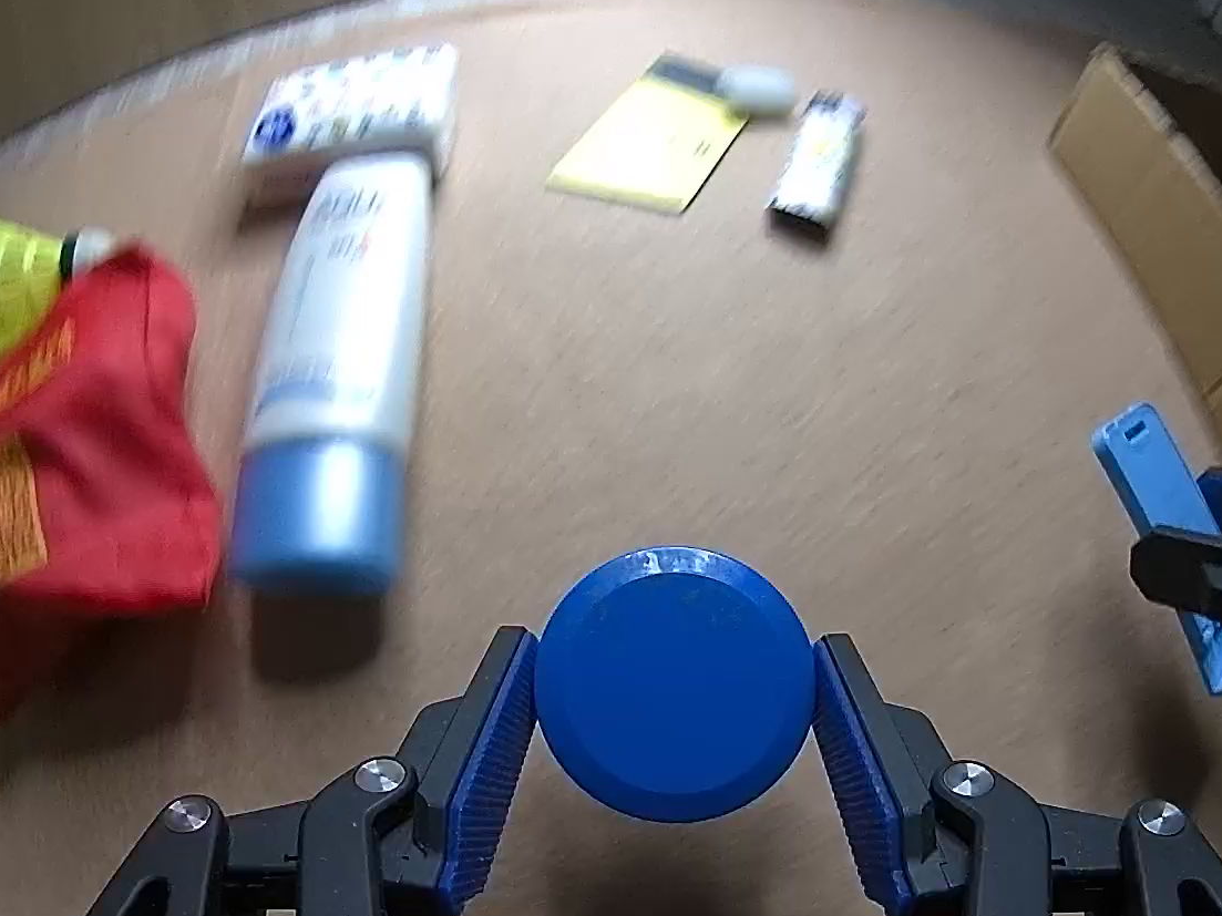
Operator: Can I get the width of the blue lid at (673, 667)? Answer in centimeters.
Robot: approx. 4.6 centimeters
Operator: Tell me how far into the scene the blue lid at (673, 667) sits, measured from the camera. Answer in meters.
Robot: approx. 0.107 meters
